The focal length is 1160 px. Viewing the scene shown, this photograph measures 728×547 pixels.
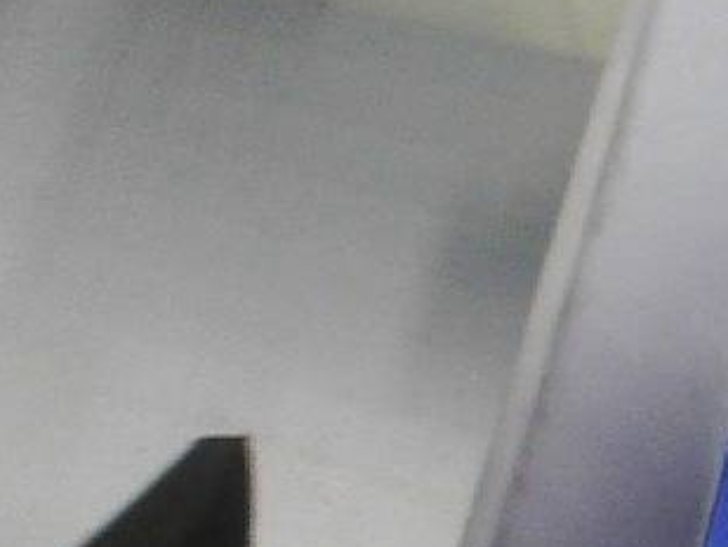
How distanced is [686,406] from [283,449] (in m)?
0.225

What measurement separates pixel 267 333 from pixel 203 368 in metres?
0.020

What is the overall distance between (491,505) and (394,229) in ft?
0.731

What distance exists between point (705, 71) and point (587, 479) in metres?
0.038

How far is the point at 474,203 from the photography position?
0.316 m

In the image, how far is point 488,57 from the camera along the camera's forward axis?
32.4cm

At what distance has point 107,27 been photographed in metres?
0.358

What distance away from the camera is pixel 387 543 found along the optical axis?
1.012 ft

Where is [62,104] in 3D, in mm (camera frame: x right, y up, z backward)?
(-88, 50, -357)

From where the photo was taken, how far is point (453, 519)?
0.306 m

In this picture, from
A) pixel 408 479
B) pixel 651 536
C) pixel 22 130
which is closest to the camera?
pixel 651 536

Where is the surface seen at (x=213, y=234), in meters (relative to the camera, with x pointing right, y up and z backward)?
(-0.042, 0.011, -0.333)

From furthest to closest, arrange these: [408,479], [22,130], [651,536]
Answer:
[22,130] > [408,479] > [651,536]

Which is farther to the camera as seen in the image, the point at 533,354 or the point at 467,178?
the point at 467,178

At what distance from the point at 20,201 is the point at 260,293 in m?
0.080

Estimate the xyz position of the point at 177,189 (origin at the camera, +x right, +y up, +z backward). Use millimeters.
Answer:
(-52, 24, -340)

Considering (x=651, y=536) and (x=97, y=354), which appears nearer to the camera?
(x=651, y=536)

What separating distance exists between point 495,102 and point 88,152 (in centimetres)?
12.1

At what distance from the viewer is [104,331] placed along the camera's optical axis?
0.335 metres

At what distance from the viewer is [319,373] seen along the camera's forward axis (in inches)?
12.53

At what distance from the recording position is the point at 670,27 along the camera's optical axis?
105mm

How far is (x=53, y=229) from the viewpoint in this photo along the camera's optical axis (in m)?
0.347

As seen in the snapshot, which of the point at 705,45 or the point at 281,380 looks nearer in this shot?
the point at 705,45
